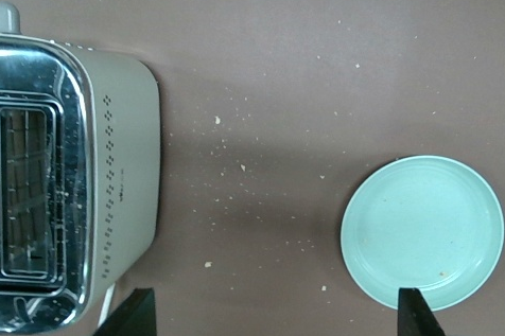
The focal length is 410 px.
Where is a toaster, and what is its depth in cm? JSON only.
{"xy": [61, 147], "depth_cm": 32.2}
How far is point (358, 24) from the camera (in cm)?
48.9
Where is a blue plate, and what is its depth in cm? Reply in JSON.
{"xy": [421, 227], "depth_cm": 51.7}
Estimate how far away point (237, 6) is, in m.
0.486
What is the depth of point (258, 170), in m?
0.511
